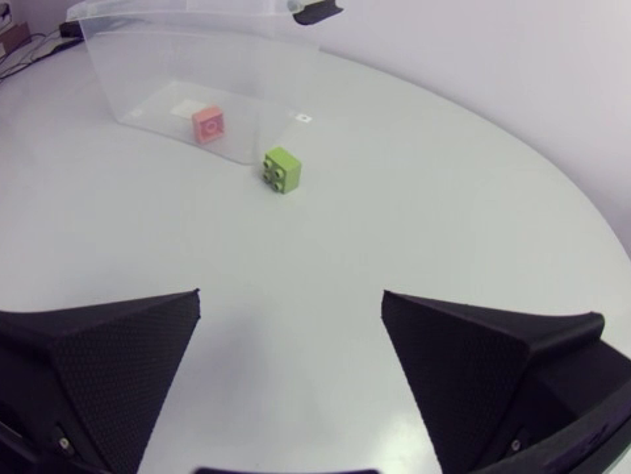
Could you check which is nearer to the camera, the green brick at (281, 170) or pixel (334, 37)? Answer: The green brick at (281, 170)
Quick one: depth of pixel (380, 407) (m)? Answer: 0.185m
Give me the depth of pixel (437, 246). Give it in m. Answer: 0.275m
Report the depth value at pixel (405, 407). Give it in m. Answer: 0.186m
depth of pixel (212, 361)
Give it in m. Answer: 0.187m
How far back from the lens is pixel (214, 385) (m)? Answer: 0.178m
